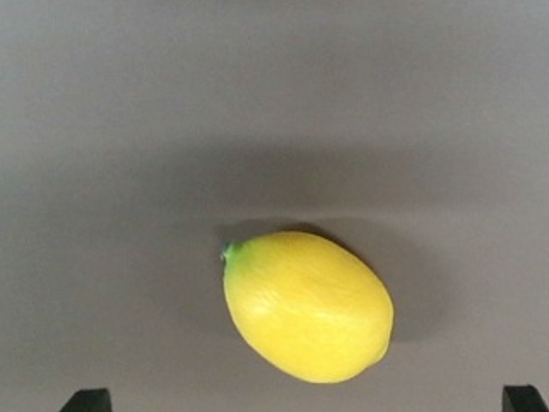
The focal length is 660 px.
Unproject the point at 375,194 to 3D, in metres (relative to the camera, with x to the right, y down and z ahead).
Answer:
(0.048, -0.006, 0.313)

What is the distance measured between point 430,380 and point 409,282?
5.9 cm

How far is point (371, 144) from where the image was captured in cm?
30.4

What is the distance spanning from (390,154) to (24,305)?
0.722ft

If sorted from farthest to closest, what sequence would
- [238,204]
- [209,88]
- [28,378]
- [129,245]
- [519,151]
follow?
[28,378] → [129,245] → [238,204] → [209,88] → [519,151]

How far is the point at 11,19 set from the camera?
1.042 ft

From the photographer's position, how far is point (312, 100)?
301 millimetres

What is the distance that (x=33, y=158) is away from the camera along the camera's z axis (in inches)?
13.59

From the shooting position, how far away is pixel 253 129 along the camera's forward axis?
12.34 inches

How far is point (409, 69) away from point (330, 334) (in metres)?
0.121

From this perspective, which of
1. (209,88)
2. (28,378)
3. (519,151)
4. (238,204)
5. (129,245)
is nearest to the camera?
(519,151)

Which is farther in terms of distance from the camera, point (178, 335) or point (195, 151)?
point (178, 335)

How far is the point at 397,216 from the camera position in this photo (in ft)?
1.035

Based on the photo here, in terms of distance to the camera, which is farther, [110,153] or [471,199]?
[110,153]

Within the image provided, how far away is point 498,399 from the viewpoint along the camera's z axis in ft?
1.132

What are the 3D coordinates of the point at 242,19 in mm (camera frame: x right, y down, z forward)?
(-14, -83, 293)

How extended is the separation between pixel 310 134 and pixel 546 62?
0.363 ft

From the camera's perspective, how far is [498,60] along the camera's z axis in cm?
27.5

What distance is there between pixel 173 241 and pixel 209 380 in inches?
3.36

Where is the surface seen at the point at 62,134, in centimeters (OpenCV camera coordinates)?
(-10.3, -3.6, 33.6)

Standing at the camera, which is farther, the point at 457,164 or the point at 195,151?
the point at 195,151

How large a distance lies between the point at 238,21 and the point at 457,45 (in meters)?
0.097

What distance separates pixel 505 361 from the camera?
13.20 inches
